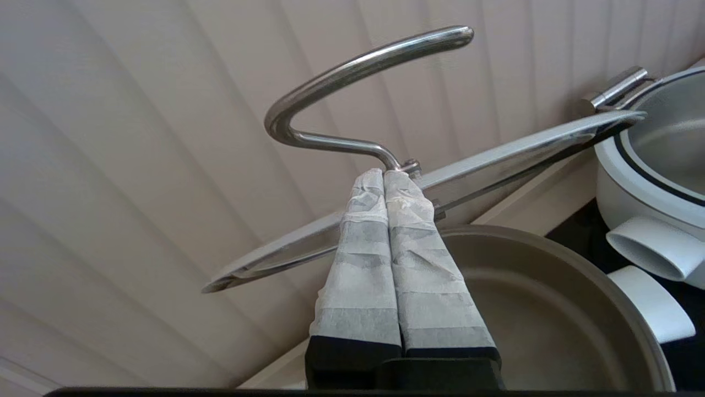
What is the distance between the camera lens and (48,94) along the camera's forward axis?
29.0cm

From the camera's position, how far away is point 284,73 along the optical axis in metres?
0.36

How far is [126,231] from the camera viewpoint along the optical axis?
36.7 cm

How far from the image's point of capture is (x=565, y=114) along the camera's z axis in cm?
58.4

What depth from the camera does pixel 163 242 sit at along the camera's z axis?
39.1 cm

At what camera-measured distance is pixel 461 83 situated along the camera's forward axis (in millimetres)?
469

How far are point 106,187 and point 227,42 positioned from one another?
0.18 metres

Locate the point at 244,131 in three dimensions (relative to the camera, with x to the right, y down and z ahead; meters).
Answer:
(-0.114, -0.075, 0.375)

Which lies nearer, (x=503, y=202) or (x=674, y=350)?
(x=674, y=350)

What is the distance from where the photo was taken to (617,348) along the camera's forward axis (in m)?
0.34

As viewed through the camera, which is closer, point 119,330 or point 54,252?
point 54,252

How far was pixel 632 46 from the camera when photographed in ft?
1.90

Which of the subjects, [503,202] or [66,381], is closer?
[66,381]

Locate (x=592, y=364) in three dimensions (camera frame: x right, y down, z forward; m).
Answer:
(0.246, 0.166, 0.369)

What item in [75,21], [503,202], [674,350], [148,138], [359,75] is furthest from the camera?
[503,202]

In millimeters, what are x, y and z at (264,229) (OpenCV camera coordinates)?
(-111, 32, 444)

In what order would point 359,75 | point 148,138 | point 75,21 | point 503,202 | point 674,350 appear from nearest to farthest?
point 359,75
point 75,21
point 148,138
point 674,350
point 503,202

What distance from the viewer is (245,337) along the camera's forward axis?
1.642 ft

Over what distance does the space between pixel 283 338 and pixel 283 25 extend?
41.6cm

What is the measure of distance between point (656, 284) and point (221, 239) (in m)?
0.46

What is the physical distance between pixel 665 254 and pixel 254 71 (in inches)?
17.80

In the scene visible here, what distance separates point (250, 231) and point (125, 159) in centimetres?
15.5
